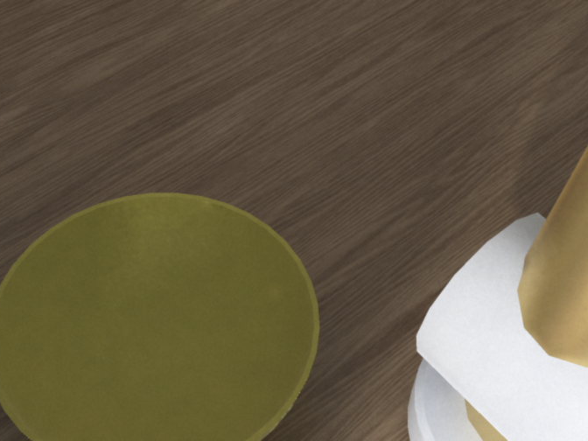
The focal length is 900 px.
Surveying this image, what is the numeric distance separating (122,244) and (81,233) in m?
0.027

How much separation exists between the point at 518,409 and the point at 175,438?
194 millimetres

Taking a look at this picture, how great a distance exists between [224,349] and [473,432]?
0.508ft

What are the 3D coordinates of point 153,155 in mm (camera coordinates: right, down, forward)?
(-99, -46, 635)

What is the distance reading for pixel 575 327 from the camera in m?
0.385

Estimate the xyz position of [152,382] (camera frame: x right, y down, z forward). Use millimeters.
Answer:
(-82, 94, 523)

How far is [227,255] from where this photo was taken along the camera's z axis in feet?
1.818

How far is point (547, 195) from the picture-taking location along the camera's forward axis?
0.629 m

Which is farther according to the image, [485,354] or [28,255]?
[28,255]

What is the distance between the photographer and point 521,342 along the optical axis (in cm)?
40.8

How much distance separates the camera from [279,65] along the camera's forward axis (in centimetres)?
69.8

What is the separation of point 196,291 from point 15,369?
11.8 cm

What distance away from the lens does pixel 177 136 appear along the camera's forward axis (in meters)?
0.647

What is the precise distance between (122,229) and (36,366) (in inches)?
3.77

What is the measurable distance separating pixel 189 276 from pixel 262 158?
0.119 metres

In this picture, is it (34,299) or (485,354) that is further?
(34,299)

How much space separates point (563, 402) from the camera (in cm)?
39.7

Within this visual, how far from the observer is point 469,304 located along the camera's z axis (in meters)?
0.423

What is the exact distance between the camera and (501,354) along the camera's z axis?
414 mm

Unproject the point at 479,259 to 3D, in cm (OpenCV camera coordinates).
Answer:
(8.9, 1.9, 42.6)
